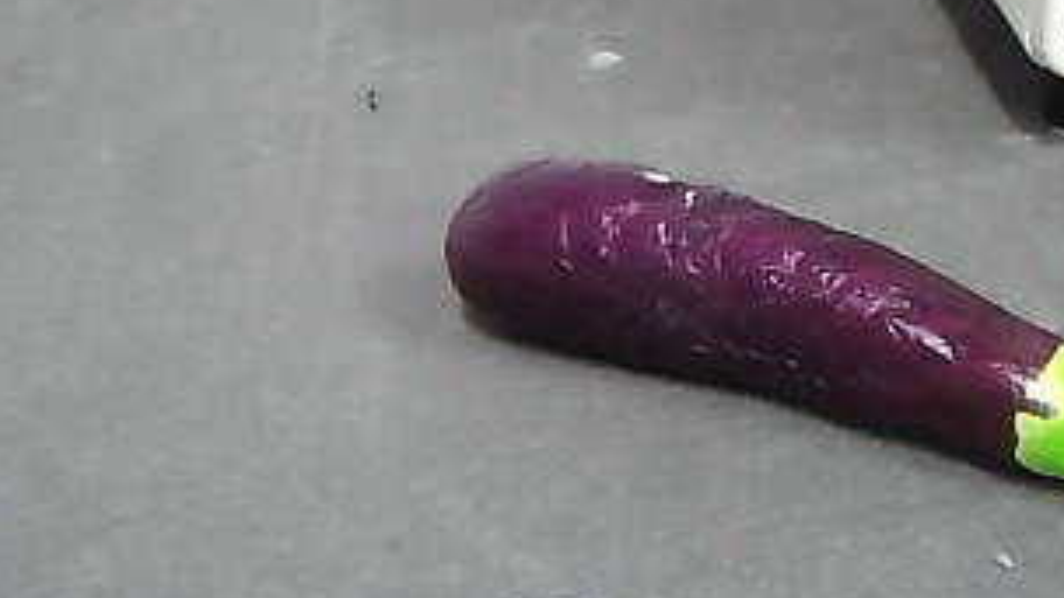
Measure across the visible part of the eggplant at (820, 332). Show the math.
Physical span ≈ 3.7 cm
Edges: (802, 404), (847, 235)
Span in the image = √((847 − 802)² + (404 − 235)²) = 175 px
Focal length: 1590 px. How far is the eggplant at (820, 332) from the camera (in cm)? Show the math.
Distance from the camera = focal length × physical span ÷ span in the image = 1590 × 3.7 ÷ 175 = 33.6 cm
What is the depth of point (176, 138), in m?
0.502
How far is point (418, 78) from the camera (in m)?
0.522
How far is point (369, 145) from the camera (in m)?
0.483
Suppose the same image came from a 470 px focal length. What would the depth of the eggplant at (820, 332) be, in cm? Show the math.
Distance from the camera = focal length × physical span ÷ span in the image = 470 × 3.7 ÷ 175 = 9.9 cm
